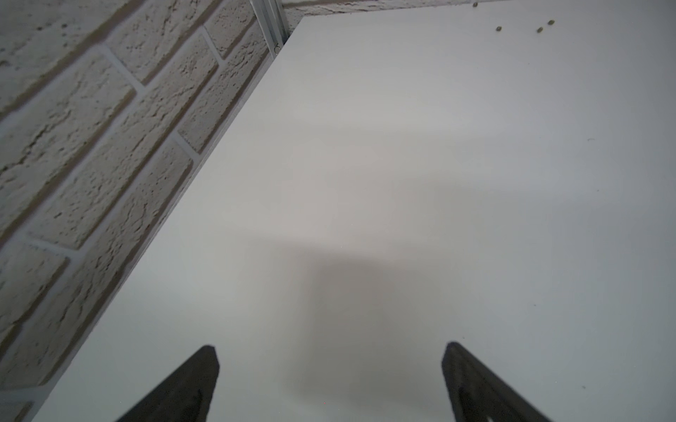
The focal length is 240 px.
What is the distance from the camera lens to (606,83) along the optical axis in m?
0.204

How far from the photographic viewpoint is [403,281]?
16.5cm

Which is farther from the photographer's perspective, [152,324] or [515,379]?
[152,324]

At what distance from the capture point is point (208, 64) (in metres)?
0.306

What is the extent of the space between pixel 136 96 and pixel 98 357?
0.745 feet

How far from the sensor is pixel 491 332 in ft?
0.464

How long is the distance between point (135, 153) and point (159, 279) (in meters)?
0.133

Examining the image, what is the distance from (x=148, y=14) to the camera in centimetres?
23.5

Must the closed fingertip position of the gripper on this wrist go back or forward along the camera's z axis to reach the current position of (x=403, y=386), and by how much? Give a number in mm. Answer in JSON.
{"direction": "forward", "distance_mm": 43}

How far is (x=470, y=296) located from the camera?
0.499 ft

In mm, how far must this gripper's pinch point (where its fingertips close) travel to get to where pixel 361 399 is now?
70

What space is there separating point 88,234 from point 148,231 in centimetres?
5.4

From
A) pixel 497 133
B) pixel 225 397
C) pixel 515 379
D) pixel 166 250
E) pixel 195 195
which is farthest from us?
pixel 195 195

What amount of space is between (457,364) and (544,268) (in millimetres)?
114

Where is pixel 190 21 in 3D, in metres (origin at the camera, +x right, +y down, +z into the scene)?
(-0.166, -0.210, 0.274)

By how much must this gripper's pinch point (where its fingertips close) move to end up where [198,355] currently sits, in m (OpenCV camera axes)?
(-0.048, -0.004, -0.011)

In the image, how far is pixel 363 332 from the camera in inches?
6.13

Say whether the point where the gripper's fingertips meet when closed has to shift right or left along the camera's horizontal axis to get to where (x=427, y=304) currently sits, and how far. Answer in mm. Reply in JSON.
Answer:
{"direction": "right", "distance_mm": 61}

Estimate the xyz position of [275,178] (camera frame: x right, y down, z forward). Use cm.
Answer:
(-5.9, -3.4, 23.8)

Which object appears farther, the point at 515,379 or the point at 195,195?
the point at 195,195

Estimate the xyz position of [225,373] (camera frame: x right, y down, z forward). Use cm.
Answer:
(-7.4, 10.2, 16.2)

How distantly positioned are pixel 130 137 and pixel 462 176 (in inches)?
12.67

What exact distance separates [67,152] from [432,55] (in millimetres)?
372

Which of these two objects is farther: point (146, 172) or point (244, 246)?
point (146, 172)

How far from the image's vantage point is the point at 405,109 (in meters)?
0.242

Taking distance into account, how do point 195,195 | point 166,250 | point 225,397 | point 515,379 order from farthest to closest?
point 195,195, point 166,250, point 225,397, point 515,379

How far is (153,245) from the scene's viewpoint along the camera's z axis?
0.776 ft
